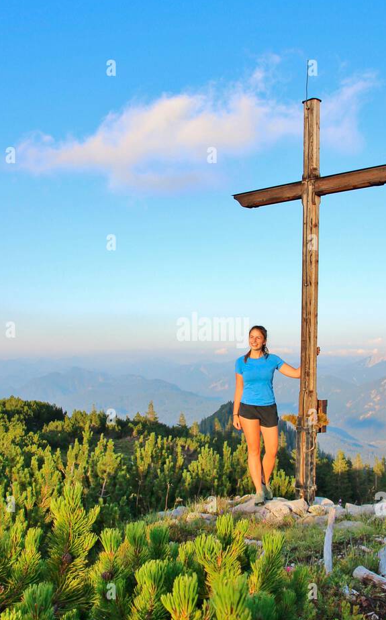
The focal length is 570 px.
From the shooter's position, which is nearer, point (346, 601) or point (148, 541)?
point (148, 541)

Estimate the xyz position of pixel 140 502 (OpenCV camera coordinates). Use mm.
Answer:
(-897, 3312, 9602)

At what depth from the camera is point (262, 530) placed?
6.50m

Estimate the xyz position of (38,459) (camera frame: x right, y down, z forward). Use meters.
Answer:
(-2.69, 2.63, 9.92)

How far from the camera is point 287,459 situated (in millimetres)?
13406

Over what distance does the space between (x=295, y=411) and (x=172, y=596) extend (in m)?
8.83

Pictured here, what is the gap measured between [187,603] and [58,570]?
1.30 meters

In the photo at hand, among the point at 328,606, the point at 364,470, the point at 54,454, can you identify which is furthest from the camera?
the point at 364,470

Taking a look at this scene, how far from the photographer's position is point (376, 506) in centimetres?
816

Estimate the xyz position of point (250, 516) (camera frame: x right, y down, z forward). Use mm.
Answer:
(799, 2865, 7708)

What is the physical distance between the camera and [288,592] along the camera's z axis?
2.28 meters

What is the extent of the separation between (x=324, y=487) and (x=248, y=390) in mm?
6221

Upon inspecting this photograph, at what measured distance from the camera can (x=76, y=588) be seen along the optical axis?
2968 millimetres

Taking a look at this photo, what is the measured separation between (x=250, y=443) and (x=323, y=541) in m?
2.56

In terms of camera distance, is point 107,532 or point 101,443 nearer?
point 107,532

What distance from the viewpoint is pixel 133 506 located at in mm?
9471

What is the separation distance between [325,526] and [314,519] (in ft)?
1.53

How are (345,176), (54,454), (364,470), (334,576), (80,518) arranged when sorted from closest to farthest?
(80,518), (334,576), (345,176), (54,454), (364,470)

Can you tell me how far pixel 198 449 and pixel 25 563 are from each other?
30.6 ft

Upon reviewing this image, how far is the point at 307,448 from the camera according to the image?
28.3 feet

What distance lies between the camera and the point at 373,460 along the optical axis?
23.2 metres

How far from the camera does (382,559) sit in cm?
523

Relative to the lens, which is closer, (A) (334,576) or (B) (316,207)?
(A) (334,576)
